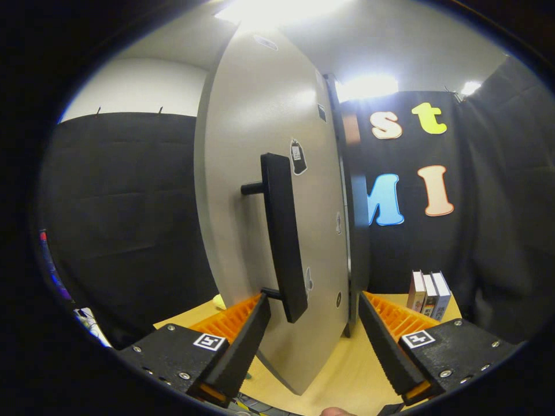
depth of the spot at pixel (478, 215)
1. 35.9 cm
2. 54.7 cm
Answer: 2
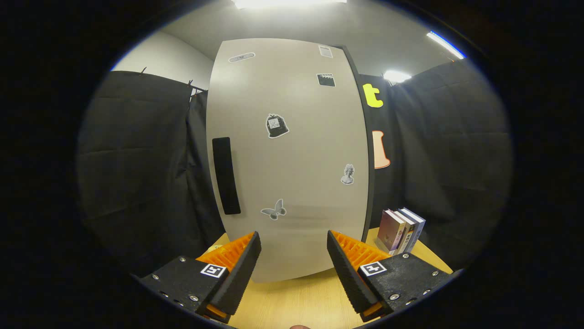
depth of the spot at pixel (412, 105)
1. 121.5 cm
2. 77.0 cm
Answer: 2
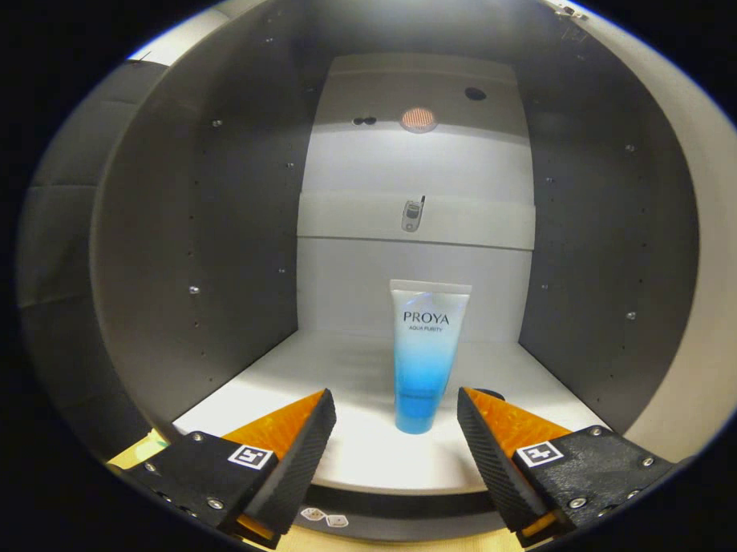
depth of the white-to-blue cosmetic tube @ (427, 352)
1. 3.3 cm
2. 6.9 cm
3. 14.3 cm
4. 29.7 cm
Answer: 3
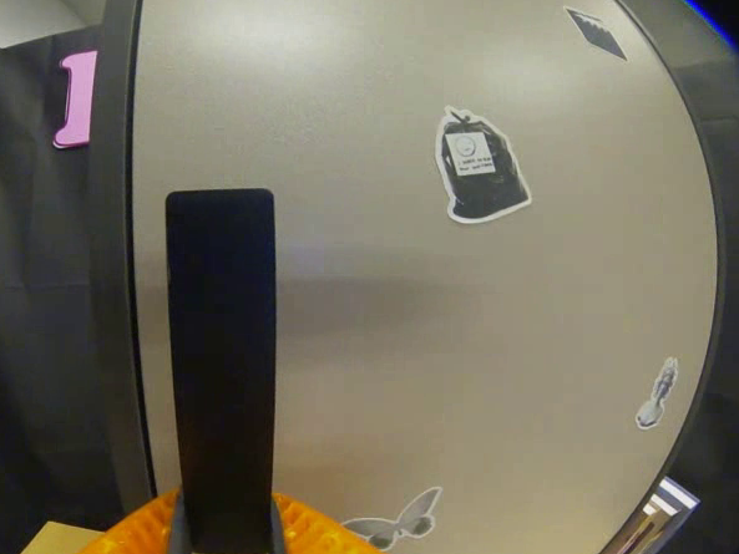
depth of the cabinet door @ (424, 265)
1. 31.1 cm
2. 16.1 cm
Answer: 2
